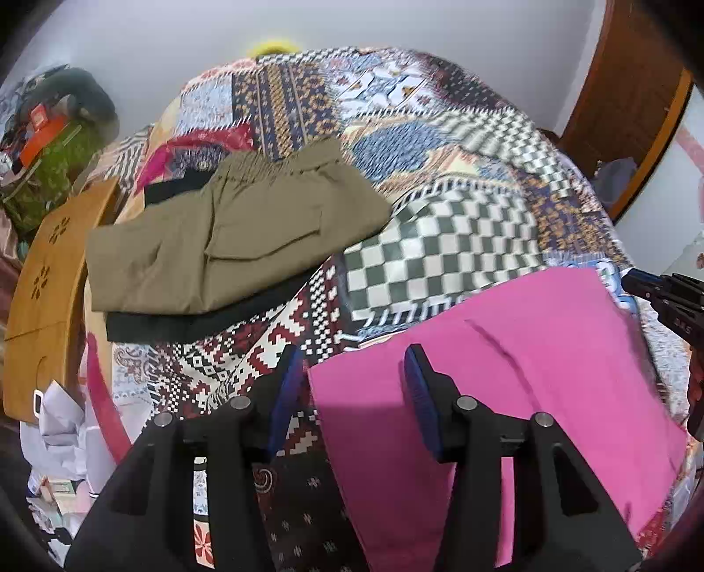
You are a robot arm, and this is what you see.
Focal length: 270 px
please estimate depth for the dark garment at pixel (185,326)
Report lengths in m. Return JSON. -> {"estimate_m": 0.22}
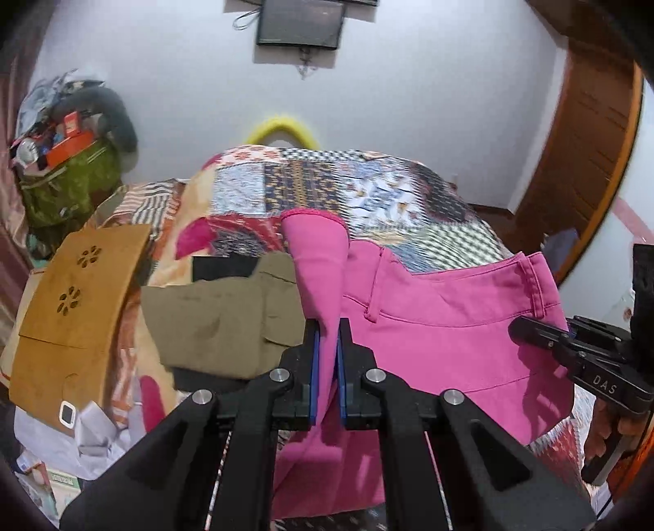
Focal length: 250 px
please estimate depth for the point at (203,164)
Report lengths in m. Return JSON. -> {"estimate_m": 1.23}
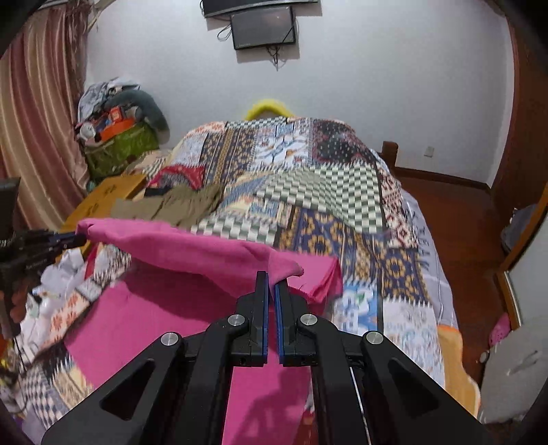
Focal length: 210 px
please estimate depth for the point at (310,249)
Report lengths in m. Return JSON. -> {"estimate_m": 0.34}
